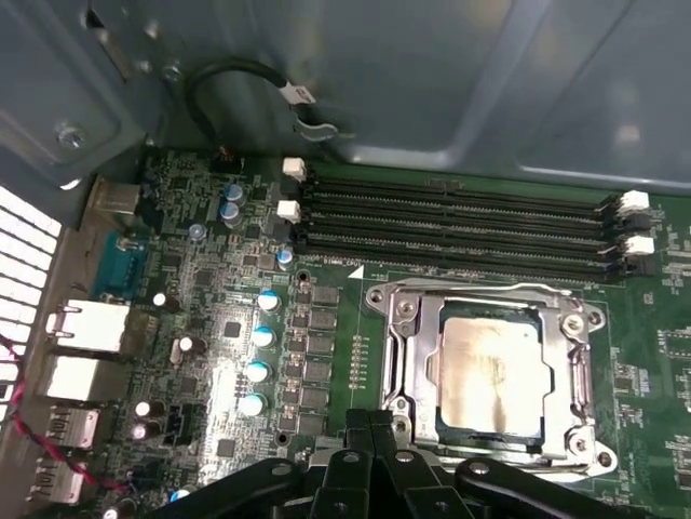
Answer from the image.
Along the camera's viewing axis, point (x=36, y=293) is 6 inches out.
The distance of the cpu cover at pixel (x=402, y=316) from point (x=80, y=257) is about 5 inches.
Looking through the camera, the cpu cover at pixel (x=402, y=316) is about 7 inches away.
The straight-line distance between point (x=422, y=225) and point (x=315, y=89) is 3 inches.
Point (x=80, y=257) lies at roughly 6 inches from the camera.
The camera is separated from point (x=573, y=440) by 6 inches.
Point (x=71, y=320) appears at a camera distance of 6 inches.
